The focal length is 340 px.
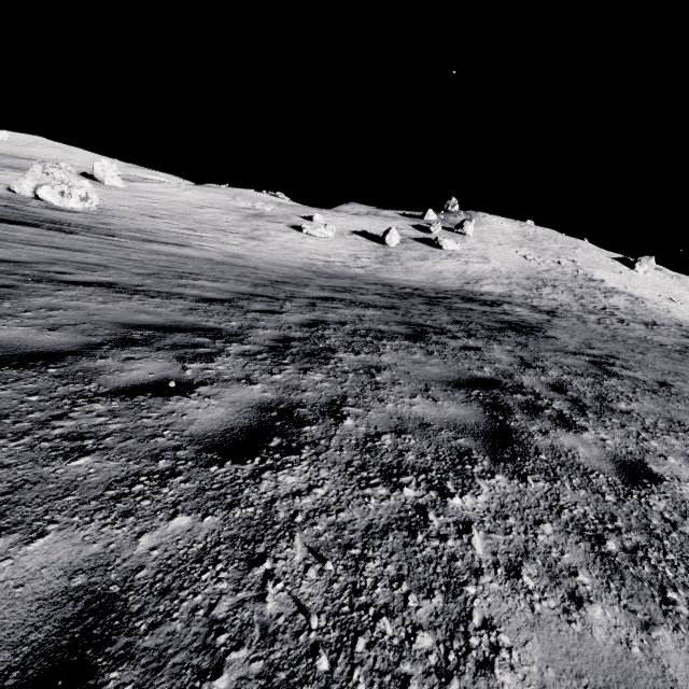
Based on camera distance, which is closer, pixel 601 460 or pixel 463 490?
pixel 463 490

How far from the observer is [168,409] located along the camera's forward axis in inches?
99.9

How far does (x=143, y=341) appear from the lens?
3.82 metres

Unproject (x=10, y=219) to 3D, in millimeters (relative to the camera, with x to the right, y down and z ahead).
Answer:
(-14881, -5583, 15336)

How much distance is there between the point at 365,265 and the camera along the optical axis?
32.5 meters

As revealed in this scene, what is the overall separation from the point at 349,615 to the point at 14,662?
1041mm

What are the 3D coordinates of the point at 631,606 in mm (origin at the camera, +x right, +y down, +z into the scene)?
(1348, 1232, 1619)

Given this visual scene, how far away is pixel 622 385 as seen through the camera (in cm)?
623

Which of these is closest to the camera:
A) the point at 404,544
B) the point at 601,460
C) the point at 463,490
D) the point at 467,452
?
the point at 404,544

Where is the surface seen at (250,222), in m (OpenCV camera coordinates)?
(-10.08, -13.08, 36.88)

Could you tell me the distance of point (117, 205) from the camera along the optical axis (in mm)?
29906

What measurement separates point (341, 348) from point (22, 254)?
26.6 feet

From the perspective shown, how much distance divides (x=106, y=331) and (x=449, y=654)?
4.28 m

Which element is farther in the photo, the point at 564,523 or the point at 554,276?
the point at 554,276

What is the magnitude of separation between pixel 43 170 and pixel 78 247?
19897 mm

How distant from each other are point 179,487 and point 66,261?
900 cm

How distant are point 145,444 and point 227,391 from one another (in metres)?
0.96

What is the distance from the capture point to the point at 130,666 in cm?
105

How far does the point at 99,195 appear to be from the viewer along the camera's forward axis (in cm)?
3177

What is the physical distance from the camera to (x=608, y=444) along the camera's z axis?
350 cm

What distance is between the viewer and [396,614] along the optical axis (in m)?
1.37

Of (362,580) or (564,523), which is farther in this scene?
(564,523)

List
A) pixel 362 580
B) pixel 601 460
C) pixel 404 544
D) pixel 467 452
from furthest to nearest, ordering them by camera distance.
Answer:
pixel 601 460, pixel 467 452, pixel 404 544, pixel 362 580
